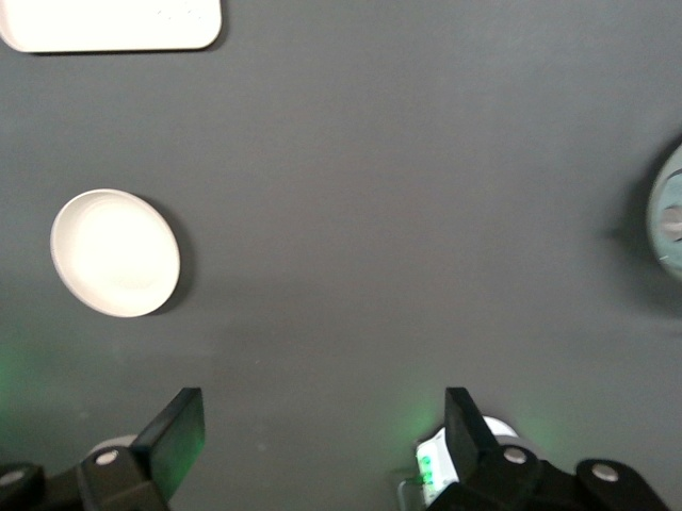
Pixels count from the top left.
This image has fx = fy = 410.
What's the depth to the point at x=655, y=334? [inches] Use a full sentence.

Along the camera's viewing axis, the point at x=655, y=334 is 23.9 inches out.

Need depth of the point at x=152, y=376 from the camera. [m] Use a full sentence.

The depth of the point at x=152, y=376 is 0.704 meters.

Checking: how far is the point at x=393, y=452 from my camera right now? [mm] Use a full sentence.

The point at x=393, y=452 sits 707 millimeters from the camera.

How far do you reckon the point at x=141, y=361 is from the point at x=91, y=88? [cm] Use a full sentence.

The point at x=141, y=361 and the point at x=91, y=88 are 43.2 centimeters apart.

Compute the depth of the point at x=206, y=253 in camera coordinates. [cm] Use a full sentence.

The point at x=206, y=253 lies at roughly 63.1 centimeters from the camera.

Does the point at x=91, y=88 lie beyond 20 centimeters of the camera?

Yep.

